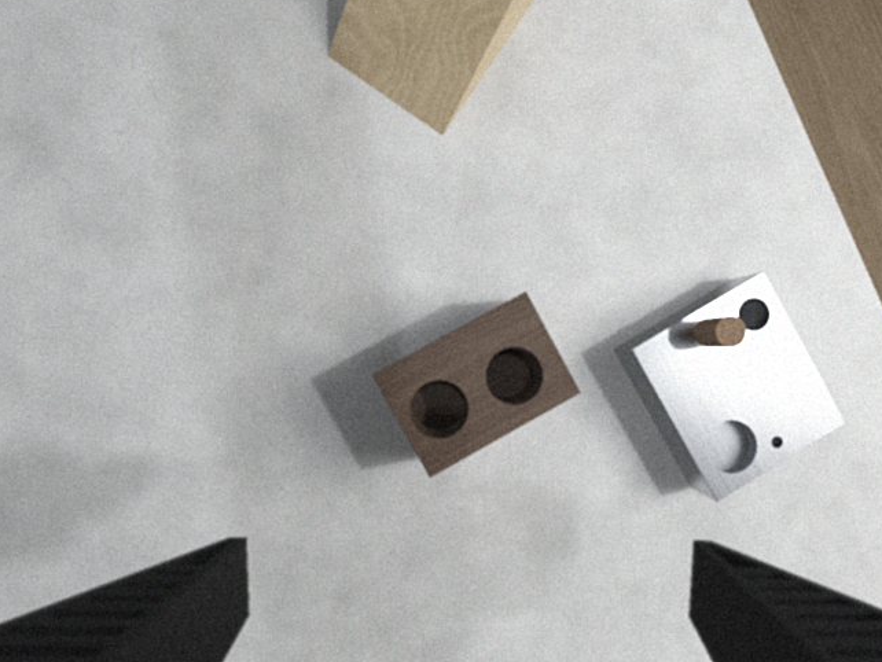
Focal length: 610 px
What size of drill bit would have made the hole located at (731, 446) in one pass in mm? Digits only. 35
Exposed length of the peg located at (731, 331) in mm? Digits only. 31
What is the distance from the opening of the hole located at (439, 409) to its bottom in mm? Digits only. 39
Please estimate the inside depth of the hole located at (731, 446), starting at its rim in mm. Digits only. 11
